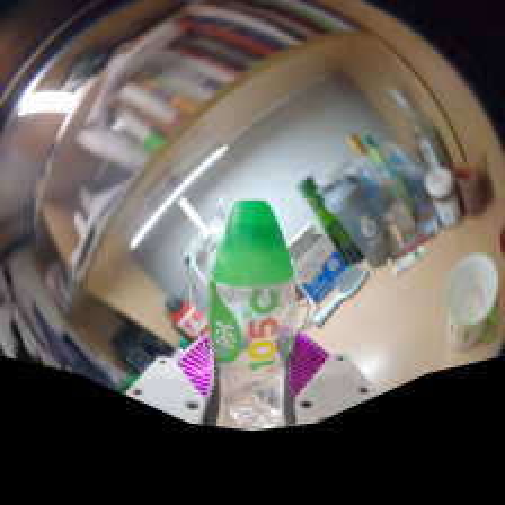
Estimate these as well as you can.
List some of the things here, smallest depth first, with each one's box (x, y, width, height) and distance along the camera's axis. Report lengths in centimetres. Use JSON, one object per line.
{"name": "book", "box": [113, 108, 52, 45], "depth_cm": 27.9}
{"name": "gray tumbler", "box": [320, 183, 70, 85], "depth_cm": 33.3}
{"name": "blue and white box", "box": [289, 223, 56, 81], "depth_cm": 44.1}
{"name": "red bottle", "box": [165, 298, 42, 42], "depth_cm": 57.4}

